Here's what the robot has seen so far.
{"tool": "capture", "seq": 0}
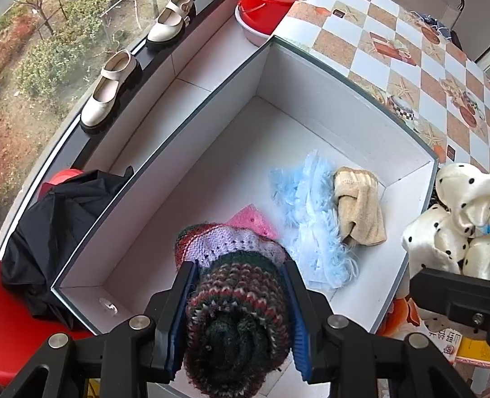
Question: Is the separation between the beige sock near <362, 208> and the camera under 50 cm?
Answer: Yes

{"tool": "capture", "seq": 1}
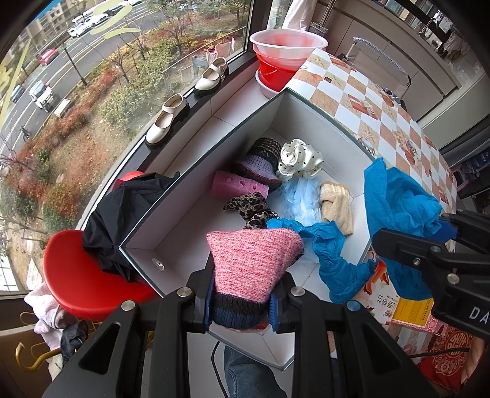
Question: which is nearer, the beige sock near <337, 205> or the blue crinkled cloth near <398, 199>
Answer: The blue crinkled cloth

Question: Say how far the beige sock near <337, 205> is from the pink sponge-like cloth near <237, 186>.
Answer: Approximately 13.4 cm

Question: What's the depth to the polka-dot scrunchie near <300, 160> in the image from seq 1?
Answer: Approximately 21.4 cm

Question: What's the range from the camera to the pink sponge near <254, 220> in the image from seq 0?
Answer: Approximately 25.8 cm

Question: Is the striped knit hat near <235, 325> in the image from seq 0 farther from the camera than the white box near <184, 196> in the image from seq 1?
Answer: No

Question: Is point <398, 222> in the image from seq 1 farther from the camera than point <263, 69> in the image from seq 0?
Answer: No

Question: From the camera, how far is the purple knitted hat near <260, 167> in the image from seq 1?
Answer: Approximately 23.7 cm

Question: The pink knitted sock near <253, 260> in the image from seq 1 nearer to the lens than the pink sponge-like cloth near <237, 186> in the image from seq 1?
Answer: Yes

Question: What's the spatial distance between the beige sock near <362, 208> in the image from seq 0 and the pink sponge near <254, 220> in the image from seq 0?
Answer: Approximately 10.1 cm

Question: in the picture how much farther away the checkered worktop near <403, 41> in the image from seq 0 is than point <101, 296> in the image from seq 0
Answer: Approximately 20.2 cm

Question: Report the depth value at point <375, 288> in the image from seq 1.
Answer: Approximately 19.8 cm

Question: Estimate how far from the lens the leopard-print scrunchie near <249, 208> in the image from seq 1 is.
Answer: Approximately 22.6 cm

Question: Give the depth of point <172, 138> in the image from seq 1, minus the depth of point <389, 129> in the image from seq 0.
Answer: 47.9 cm

